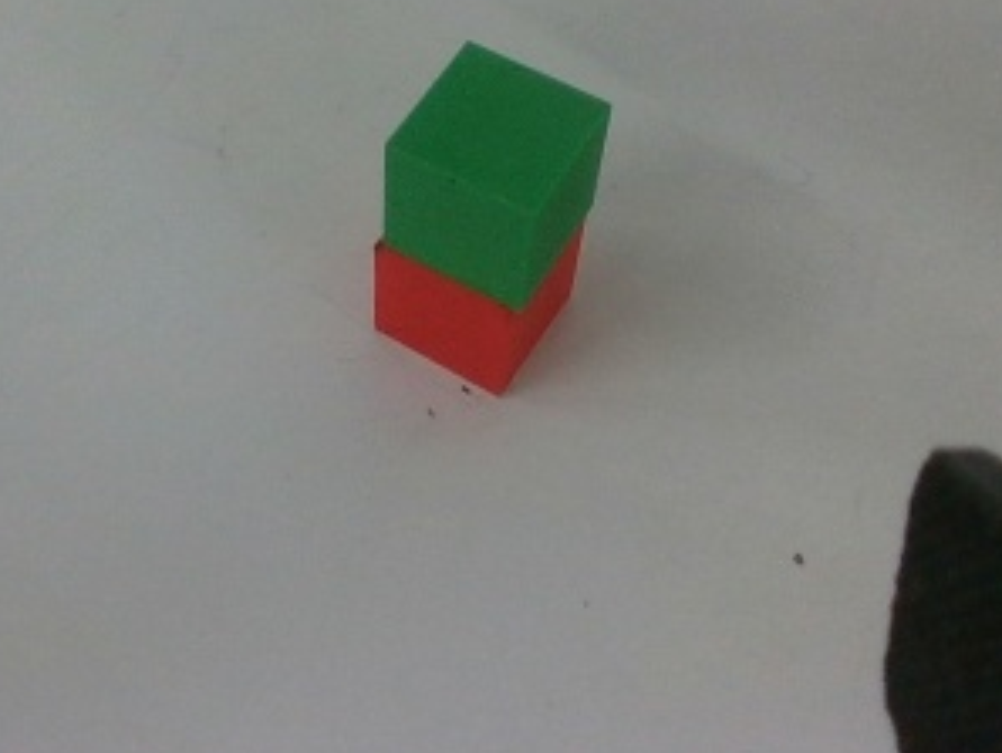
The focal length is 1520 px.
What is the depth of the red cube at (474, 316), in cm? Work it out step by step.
Real size ≈ 6.2 cm
Edge pixels: (375, 323), (560, 310)
Size in pixels = √((560 - 375)² + (323 - 310)²) = 185 px
Distance from the camera = focal length × real size / size in pixels = 1520 × 6.2 / 185 = 50.9 cm
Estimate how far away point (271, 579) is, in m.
0.463
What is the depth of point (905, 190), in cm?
57.1
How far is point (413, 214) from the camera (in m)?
0.459
